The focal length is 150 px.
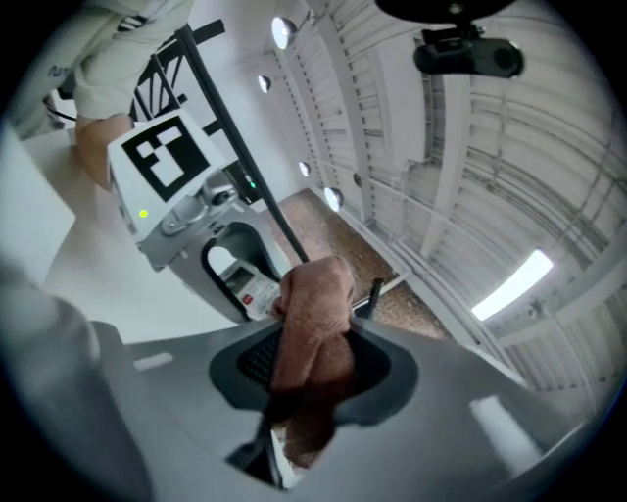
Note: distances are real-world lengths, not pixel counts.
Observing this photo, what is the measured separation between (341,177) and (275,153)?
2.851 meters

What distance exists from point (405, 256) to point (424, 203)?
3.411ft

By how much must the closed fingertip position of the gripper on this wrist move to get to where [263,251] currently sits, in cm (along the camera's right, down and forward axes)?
(-5.5, -4.5, 6.4)

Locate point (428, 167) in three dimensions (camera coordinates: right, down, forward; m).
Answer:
(1.552, -1.060, 1.589)

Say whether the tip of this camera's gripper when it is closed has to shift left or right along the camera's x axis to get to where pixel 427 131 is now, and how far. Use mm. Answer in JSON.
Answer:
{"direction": "right", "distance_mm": 1269}

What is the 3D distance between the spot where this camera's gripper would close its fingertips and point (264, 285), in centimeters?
8.2

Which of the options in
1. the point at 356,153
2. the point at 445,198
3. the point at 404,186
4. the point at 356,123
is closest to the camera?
the point at 445,198

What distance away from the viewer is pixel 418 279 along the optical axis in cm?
244.3

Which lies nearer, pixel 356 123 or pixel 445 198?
pixel 445 198

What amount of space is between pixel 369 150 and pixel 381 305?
2973mm

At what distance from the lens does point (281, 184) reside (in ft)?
19.538

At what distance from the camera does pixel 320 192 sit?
221.06 inches

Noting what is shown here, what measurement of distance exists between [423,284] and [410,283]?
24.8 cm

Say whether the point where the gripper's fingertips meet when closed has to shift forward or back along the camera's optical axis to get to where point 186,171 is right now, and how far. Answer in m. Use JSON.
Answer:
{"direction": "back", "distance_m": 0.019}

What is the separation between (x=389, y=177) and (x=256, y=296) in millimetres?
3074

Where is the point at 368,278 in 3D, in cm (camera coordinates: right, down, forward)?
(109.3, 69.4, 286.1)

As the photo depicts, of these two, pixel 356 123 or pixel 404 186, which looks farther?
pixel 356 123

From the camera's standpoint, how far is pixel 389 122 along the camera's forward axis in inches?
61.46

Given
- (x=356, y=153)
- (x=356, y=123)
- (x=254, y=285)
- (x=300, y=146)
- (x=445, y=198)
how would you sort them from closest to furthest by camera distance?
(x=254, y=285) → (x=445, y=198) → (x=356, y=123) → (x=356, y=153) → (x=300, y=146)

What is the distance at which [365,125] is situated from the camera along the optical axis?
2234 millimetres

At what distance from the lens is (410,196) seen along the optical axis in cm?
218.9

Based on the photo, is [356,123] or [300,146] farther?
[300,146]

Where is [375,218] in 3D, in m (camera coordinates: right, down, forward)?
(1.602, -0.702, 3.710)

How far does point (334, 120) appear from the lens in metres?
2.964

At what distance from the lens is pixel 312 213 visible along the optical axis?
16.545 ft

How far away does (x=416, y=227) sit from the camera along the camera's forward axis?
239.9cm

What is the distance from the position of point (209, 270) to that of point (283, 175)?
21.153ft
